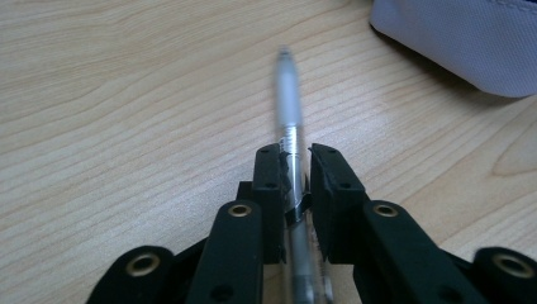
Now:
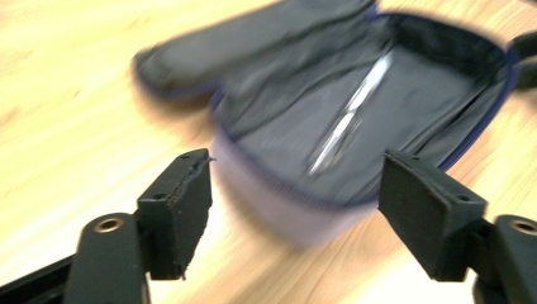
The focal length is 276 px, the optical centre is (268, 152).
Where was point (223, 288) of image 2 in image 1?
[392, 138]
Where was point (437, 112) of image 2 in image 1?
out of view
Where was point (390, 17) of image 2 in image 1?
out of view
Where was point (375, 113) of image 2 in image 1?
out of view
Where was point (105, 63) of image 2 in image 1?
out of view
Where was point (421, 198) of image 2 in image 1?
on the gripper
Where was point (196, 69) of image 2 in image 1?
out of view
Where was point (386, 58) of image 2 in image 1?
out of view
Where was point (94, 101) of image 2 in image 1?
out of view
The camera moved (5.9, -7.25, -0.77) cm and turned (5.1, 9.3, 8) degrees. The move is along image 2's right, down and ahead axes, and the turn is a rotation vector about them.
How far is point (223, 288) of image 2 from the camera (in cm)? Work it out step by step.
Same point in image 1: (392, 138)
Lens distortion: small
Corrected for the turn = (392, 138) rotated by (-5.1, -9.3, -8) degrees = (340, 150)
Disparity in y = 150 - 288 = -138 px
Pixels from centre = 150 - 152 = -2 px
Depth = (focal length × move down - pixels from centre × move ahead) / disparity = (276 × (-7.25) - (-2) × (-0.77)) / (-138) = (-2001 - 1.54) / (-138) = -2002.54 / (-138) = 14.5 cm
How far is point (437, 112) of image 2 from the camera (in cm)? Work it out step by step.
Same point in image 1: out of view, so can't triangulate
Estimated depth ≈ 21.3 cm
